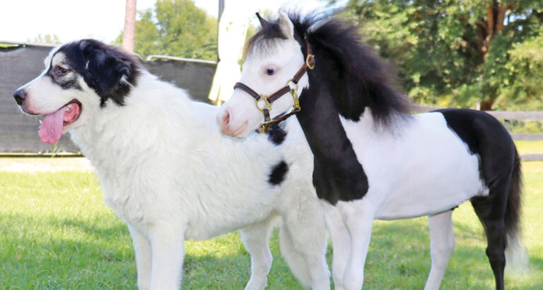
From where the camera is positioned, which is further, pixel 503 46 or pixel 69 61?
pixel 503 46

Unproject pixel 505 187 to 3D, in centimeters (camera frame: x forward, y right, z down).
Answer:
(363, 165, 30)

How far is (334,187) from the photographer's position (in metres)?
2.89

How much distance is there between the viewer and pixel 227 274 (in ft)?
16.1

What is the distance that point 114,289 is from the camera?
14.2 ft

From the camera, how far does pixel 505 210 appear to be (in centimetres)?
381

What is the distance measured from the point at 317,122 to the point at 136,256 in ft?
5.77

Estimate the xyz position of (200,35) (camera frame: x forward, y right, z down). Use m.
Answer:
(63.38, -8.71, -13.47)

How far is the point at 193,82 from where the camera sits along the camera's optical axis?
14336mm

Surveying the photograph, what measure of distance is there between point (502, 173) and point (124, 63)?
8.83 feet

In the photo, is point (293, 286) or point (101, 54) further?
point (293, 286)

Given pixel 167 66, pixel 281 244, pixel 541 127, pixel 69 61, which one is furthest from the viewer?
pixel 541 127

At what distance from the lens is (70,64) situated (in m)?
3.32

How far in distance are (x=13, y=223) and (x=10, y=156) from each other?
6972mm

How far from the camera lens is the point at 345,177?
2.85 meters

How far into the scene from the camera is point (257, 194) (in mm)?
3732

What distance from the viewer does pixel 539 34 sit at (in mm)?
21250

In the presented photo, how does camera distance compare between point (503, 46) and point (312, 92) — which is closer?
point (312, 92)

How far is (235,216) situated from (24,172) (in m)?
7.69

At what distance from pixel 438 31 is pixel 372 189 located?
21.7 metres

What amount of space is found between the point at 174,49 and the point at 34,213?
186ft

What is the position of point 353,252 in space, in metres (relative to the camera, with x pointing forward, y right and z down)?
(2.82, 0.45, 0.59)

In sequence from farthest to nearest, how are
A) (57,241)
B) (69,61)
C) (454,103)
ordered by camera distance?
(454,103)
(57,241)
(69,61)
